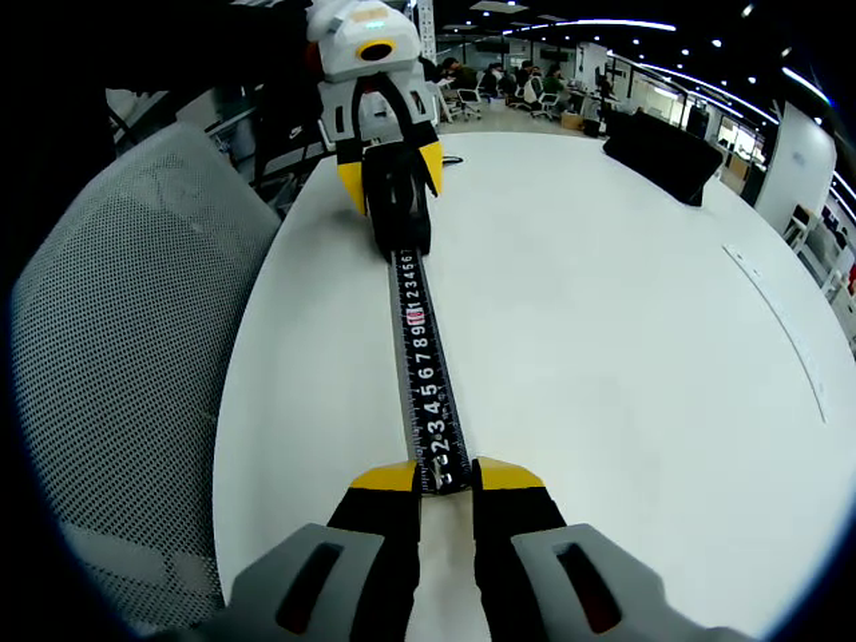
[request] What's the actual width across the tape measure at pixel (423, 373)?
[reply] approximately 2.5 centimetres
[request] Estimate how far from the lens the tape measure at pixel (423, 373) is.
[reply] approximately 14.8 centimetres
